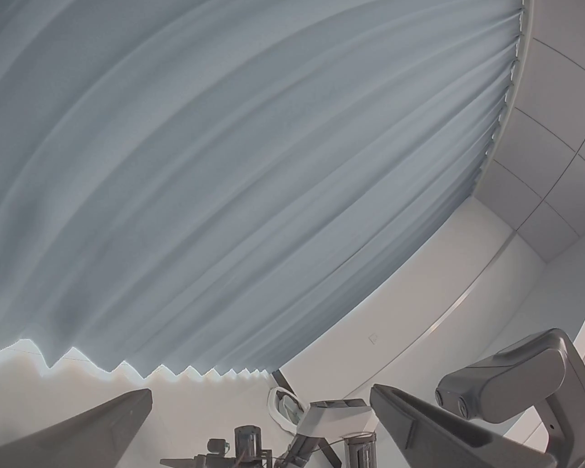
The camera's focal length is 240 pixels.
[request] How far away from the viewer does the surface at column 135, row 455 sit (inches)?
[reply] 16.8
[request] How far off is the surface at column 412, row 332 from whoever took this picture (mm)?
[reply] 1832
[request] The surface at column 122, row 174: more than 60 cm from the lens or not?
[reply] no
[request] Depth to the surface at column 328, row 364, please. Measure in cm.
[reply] 193.5
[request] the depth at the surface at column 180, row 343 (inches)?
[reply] 29.3
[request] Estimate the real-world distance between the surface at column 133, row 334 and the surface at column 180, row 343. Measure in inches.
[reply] 8.0
